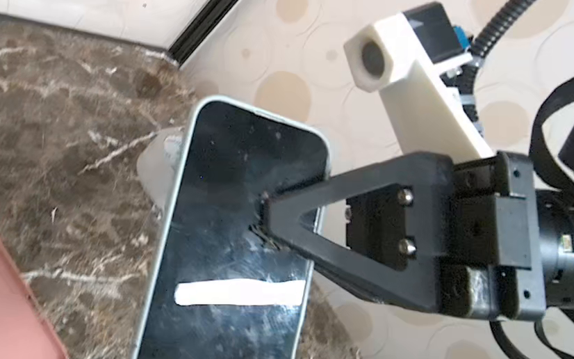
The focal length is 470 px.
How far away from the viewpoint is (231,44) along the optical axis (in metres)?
0.860

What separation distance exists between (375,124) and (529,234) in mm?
563

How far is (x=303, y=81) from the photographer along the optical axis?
81.4 cm

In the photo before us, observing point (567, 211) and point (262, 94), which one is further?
point (262, 94)

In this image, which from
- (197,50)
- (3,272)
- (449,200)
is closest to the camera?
(449,200)

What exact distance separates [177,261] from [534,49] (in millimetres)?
635

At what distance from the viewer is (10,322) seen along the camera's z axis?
1.072ft

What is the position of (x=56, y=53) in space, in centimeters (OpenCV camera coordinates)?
(-30.3, -15.5, 55.5)

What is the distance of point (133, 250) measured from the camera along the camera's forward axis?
1.563ft

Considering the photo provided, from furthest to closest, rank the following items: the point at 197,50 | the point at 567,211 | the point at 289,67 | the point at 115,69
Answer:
the point at 197,50 → the point at 289,67 → the point at 115,69 → the point at 567,211

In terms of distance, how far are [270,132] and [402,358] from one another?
65.0 centimetres

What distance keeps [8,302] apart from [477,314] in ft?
1.024

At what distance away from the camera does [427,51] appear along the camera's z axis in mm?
260

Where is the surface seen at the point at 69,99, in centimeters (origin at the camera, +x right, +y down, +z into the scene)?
(-26.6, -9.0, 52.4)

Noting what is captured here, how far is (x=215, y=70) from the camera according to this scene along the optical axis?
0.877 m

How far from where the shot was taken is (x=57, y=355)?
0.345 metres

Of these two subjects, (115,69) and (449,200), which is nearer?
(449,200)

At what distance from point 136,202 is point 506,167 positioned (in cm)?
39.9

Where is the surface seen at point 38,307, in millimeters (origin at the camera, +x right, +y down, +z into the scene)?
(-203, 99, 355)

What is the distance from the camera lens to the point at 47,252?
0.389m

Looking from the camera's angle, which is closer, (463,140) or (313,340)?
(463,140)

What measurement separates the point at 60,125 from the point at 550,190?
44.0 centimetres

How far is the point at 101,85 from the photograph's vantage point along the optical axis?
595 mm
